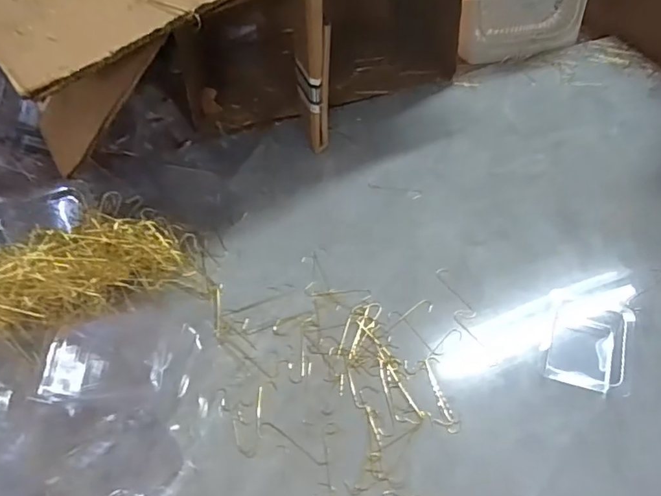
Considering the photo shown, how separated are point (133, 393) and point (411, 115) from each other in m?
0.468

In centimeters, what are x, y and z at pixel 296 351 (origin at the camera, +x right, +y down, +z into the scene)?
(-2.9, 9.2, 44.8)

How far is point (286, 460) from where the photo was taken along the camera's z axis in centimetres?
38.1

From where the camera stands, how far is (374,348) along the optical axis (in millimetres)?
437

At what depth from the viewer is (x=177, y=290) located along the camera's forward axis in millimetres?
501

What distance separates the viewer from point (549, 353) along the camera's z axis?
0.407 meters

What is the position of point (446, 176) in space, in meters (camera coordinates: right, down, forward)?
(0.137, -0.082, 0.583)

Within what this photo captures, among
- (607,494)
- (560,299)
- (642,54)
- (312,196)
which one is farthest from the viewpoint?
(642,54)

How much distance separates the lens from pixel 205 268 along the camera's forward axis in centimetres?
53.0

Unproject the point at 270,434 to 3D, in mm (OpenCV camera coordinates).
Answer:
(-46, 148, 397)

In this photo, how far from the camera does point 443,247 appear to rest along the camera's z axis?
50.9 cm

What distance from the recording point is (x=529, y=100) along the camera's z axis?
2.213 feet

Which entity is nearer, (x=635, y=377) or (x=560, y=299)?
(x=635, y=377)

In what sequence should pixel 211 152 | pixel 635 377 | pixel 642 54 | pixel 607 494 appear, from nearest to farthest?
pixel 607 494, pixel 635 377, pixel 211 152, pixel 642 54

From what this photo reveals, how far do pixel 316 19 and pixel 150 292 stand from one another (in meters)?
0.311

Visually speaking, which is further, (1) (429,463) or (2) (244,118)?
(2) (244,118)

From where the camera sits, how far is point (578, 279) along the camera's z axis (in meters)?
0.457

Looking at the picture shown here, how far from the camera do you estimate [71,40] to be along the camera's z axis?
0.445 m

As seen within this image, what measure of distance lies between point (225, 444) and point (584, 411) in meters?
0.287

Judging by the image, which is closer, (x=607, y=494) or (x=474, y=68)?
(x=607, y=494)

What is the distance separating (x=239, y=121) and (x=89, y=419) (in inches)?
16.68

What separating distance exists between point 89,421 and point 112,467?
0.044 meters

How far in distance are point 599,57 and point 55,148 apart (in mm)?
732
